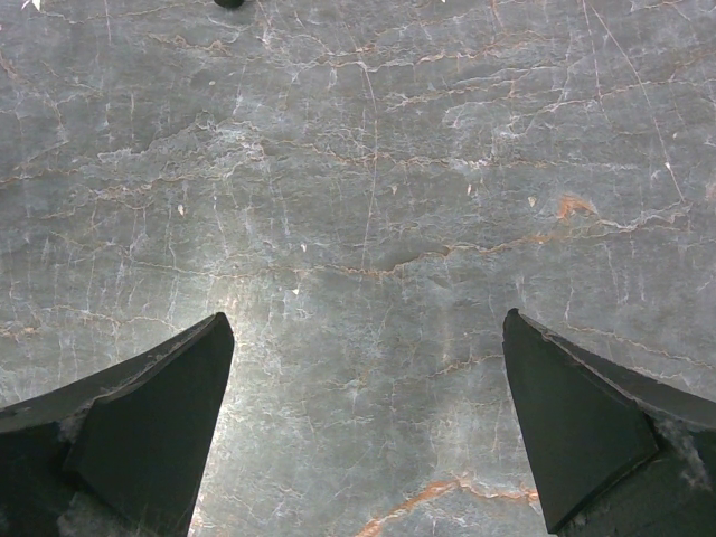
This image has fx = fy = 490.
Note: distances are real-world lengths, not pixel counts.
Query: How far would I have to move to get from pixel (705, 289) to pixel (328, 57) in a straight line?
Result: about 23.4 centimeters
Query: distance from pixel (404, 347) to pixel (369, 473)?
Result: about 6.7 centimeters
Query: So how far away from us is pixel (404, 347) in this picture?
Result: about 25.2 centimeters
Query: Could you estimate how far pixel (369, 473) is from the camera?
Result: about 24.7 centimeters
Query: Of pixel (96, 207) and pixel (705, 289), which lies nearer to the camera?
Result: pixel (705, 289)
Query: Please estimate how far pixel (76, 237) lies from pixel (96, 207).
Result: about 2.0 centimeters
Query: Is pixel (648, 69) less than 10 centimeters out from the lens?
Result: no
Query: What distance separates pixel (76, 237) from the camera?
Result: about 27.6 centimeters
